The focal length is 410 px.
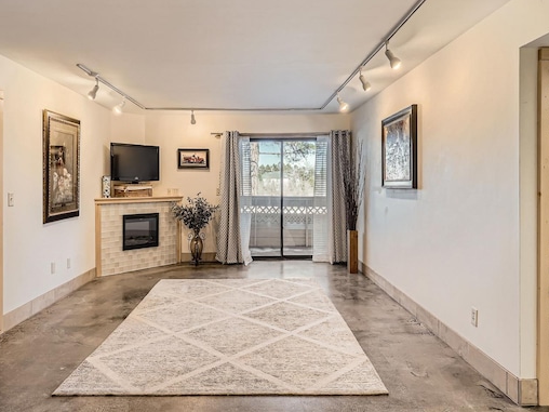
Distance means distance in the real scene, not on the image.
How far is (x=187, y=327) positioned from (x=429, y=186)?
2.50 metres

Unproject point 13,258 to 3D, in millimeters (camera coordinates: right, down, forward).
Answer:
(-2384, 484, 3634)

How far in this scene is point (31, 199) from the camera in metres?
3.94

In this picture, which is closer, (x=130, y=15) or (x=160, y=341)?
(x=130, y=15)

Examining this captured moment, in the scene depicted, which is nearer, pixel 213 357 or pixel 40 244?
pixel 213 357

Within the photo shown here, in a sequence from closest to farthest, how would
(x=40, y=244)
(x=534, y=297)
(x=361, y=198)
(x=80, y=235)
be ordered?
1. (x=534, y=297)
2. (x=40, y=244)
3. (x=80, y=235)
4. (x=361, y=198)

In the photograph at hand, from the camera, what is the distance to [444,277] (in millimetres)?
3459

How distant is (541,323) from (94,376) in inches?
108

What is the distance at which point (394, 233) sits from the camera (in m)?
4.76

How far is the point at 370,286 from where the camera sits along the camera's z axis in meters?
5.34

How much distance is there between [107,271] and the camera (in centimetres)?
577

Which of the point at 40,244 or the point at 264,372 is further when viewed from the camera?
the point at 40,244

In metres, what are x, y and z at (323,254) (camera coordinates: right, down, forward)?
(0.82, 0.82, 6.99)

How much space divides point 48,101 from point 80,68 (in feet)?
2.29

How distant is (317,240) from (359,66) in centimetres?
356

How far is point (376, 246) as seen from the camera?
18.1 feet

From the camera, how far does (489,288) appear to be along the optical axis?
280 centimetres

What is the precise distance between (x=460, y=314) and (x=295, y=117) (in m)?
4.56

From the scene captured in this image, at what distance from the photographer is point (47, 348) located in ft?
10.2

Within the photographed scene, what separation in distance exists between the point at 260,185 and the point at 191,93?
241 cm

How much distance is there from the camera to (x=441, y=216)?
3.55m

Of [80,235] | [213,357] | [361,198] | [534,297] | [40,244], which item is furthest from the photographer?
[361,198]

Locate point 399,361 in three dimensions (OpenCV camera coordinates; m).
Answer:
(0.89, 1.11, 2.98)
